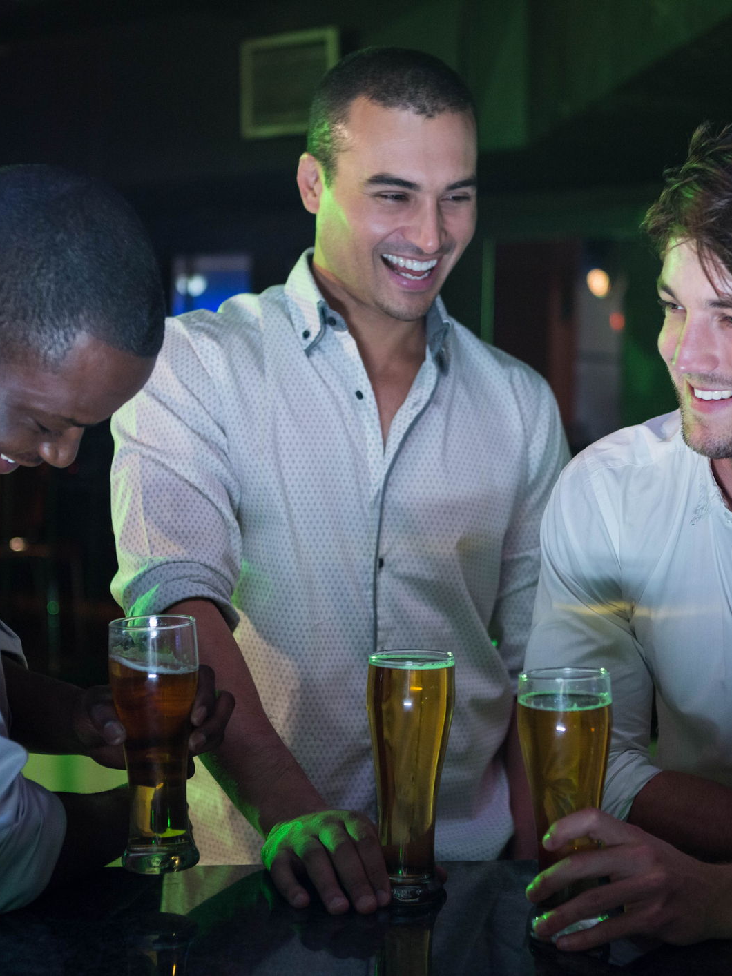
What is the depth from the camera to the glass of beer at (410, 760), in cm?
119.8
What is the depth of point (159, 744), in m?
1.245
